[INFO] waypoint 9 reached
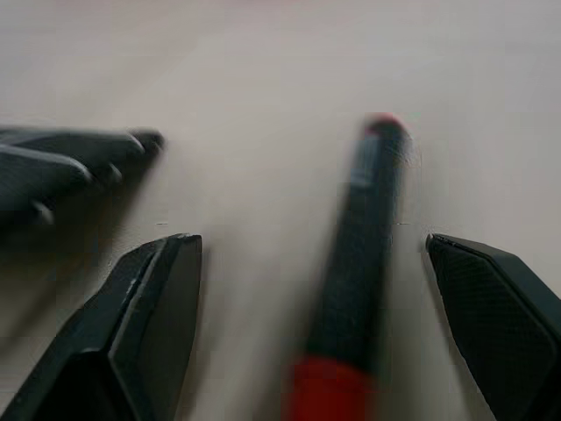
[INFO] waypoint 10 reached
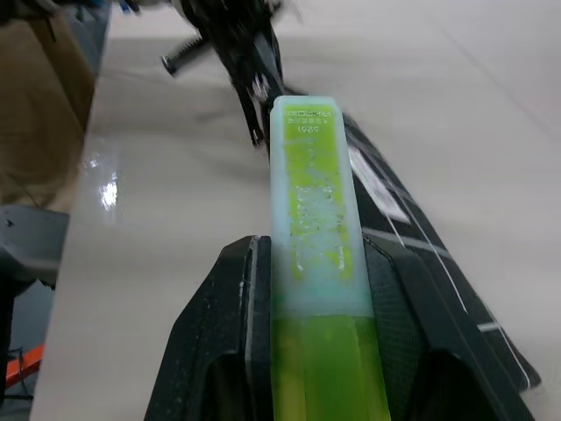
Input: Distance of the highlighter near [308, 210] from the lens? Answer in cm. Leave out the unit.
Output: 9.6
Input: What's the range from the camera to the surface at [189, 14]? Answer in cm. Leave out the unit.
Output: 23.1
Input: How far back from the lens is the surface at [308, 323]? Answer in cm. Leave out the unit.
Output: 7.8
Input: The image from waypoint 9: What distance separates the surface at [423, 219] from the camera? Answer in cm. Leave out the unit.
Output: 11.0
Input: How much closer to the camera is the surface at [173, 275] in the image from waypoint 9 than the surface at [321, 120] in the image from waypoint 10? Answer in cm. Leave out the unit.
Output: 4.3
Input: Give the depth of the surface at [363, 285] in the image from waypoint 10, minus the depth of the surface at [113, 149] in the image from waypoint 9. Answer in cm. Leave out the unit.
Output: -2.9
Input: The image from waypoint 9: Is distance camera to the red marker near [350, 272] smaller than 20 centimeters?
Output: Yes.
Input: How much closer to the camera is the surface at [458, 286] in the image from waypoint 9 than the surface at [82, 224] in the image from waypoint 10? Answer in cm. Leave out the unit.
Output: 15.6
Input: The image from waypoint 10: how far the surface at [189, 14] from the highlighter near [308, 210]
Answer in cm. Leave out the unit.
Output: 20.0
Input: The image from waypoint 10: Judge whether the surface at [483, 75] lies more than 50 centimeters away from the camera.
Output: No.
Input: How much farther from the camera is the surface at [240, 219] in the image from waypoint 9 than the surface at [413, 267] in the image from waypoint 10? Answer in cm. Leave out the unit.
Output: 3.7
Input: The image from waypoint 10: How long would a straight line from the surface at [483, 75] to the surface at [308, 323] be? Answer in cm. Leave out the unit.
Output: 40.0
